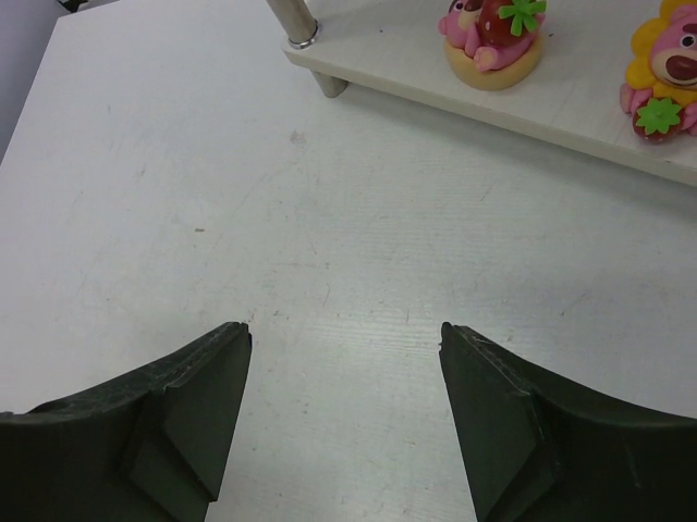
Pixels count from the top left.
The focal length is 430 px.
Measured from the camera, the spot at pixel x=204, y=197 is 0.426 meters away.
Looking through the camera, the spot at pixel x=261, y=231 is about 0.386 meters away.
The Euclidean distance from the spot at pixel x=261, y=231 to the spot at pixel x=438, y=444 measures 0.227 meters.
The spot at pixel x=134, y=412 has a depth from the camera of 0.072 meters.
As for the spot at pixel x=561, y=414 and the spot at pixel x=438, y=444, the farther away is the spot at pixel x=438, y=444.
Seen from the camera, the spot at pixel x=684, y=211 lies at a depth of 0.264 meters.
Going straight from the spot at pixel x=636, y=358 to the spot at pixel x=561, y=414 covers 0.230 meters.
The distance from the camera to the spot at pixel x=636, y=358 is 0.251 meters.
